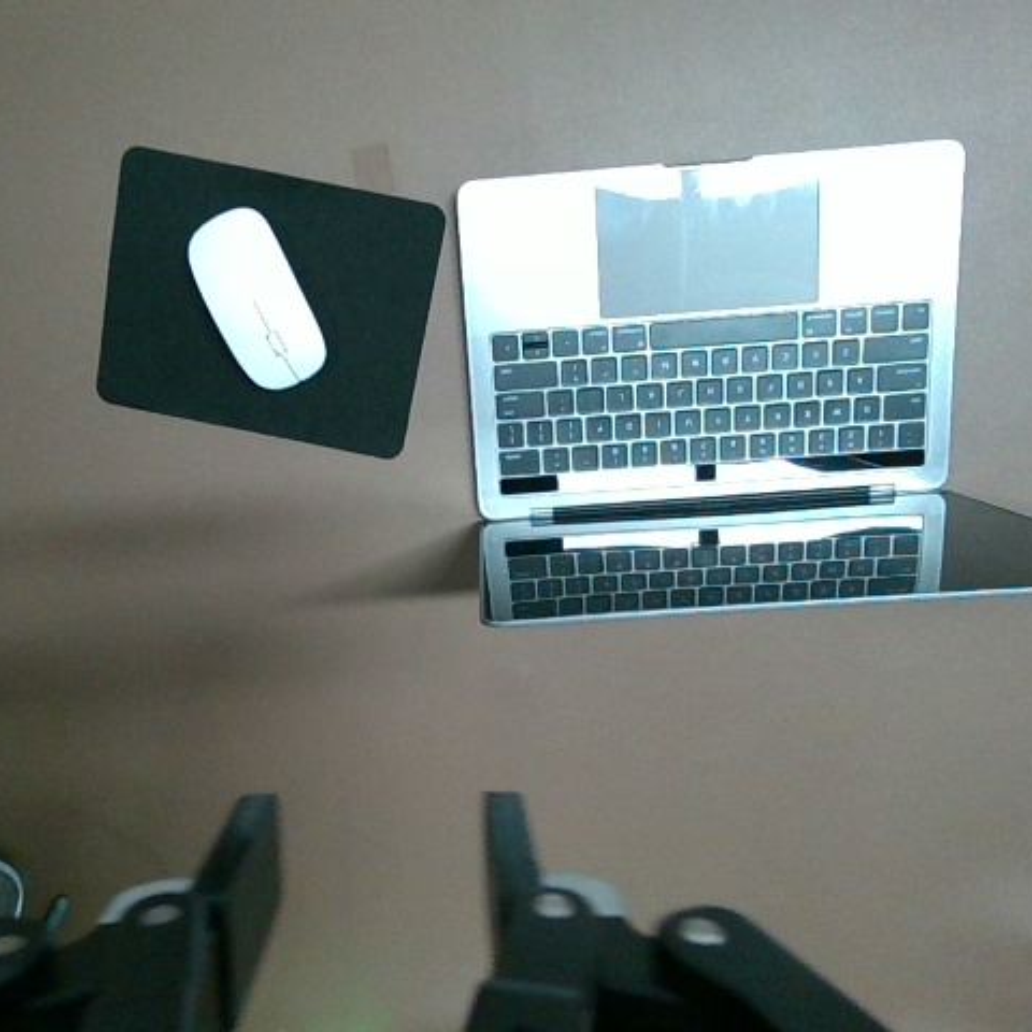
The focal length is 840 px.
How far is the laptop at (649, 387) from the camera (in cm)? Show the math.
Actual size ≈ 29.9 cm
Edge pixels: (472, 400), (950, 366)
Size in pixels = √((950 − 472)² + (400 − 366)²) = 479 px
Depth = focal length × actual size ÷ size in pixels = 840 × 29.9 ÷ 479 = 52.4 cm
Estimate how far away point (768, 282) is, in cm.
50.9
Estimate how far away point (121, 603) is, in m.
0.576
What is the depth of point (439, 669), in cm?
57.7
